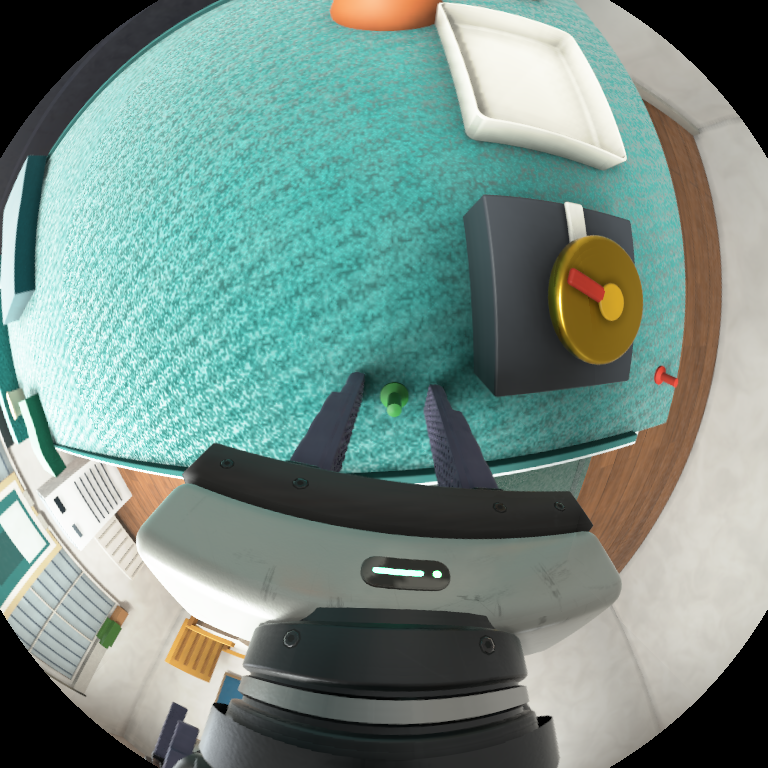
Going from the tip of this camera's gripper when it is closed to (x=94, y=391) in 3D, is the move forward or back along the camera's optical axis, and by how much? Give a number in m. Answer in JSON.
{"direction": "forward", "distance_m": 0.022}

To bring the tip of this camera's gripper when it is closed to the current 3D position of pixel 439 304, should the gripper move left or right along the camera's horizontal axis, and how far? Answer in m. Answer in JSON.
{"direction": "right", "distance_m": 0.031}

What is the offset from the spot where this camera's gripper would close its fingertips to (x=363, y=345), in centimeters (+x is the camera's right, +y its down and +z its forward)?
(-2.4, -3.5, -1.1)

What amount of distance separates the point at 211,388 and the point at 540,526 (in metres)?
0.260

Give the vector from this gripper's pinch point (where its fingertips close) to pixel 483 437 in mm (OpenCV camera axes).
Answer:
(78, 39, 10)

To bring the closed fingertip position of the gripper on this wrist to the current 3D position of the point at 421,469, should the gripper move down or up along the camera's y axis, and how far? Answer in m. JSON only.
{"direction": "down", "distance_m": 0.069}

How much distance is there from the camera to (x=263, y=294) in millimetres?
186

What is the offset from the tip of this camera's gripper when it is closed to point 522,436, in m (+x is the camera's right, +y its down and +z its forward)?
(0.116, 0.040, 0.009)

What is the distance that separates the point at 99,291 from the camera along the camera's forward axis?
7.17 inches

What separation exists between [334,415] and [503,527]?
0.094 meters

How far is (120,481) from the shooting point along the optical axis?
1.512 meters

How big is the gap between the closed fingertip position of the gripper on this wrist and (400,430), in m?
0.034

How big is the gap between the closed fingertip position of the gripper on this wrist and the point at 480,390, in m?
0.068

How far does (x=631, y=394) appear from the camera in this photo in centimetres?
19.8

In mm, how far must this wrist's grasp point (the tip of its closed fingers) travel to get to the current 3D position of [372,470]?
78

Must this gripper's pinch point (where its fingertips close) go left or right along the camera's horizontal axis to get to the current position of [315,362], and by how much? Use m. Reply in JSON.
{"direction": "left", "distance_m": 0.062}

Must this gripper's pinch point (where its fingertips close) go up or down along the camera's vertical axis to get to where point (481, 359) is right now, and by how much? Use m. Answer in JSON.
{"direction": "up", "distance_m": 0.023}

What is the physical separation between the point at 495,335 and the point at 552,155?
179 mm

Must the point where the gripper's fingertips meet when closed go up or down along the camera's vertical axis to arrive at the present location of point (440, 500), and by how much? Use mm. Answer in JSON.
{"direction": "down", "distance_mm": 26}

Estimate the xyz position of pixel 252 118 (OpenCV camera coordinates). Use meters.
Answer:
(-0.114, -0.231, 0.130)
